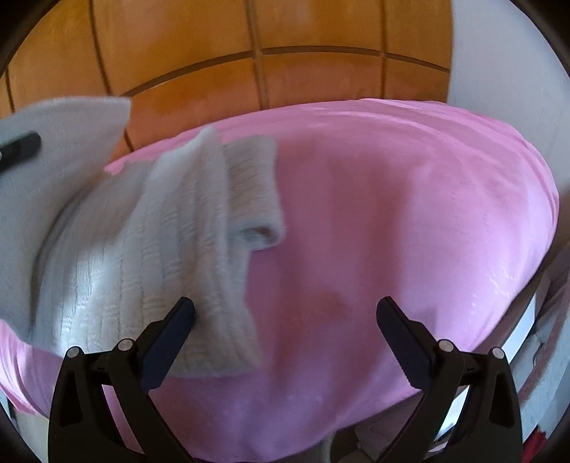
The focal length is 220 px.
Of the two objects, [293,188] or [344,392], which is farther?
[293,188]

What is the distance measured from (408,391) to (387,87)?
765 mm

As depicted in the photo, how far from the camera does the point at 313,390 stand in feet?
0.361

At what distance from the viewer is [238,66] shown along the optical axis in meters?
0.402

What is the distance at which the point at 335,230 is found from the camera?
188 millimetres

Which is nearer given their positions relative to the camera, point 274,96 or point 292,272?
point 292,272

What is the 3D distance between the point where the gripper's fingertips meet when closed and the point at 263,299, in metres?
0.028

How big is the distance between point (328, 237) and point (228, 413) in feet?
0.505

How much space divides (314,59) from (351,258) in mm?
554

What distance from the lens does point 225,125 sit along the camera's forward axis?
42.3 cm

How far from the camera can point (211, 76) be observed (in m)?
0.401

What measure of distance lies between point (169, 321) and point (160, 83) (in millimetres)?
549

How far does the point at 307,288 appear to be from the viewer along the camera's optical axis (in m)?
0.155

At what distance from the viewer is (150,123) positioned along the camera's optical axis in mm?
426

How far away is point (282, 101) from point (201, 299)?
0.564 metres

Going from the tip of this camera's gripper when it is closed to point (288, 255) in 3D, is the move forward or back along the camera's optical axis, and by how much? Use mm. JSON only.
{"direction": "forward", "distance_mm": 44}

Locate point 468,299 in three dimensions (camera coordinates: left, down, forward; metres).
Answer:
(-0.153, 0.051, 0.128)

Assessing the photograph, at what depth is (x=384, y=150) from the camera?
26.8 cm

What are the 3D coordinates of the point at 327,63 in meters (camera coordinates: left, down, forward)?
(-0.117, -0.472, 0.447)

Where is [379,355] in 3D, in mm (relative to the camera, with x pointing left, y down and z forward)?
(-62, 76, 118)

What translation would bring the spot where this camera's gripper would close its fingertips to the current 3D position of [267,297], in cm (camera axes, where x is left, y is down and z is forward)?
(1.3, 0.5, 2.3)

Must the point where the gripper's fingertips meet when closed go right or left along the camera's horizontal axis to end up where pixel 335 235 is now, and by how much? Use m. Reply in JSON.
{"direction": "right", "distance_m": 0.043}

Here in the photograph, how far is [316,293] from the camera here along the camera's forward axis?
0.152 metres

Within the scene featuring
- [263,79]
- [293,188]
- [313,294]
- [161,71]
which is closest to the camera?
[313,294]

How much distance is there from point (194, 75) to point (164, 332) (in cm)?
54.9

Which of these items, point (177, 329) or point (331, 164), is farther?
point (331, 164)

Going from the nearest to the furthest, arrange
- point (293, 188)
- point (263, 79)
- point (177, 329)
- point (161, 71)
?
point (177, 329) < point (293, 188) < point (161, 71) < point (263, 79)
